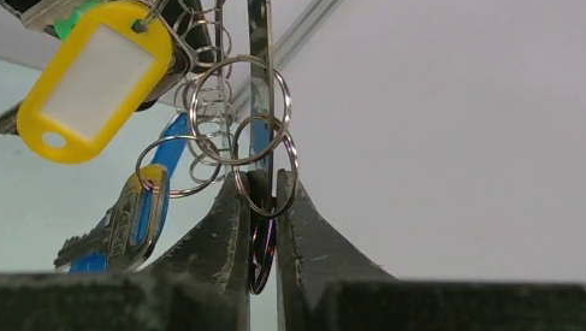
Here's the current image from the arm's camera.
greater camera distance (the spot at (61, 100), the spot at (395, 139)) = The spot at (395, 139)
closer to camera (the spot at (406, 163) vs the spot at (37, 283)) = The spot at (37, 283)
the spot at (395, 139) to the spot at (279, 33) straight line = 32 cm
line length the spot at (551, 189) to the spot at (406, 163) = 21 cm
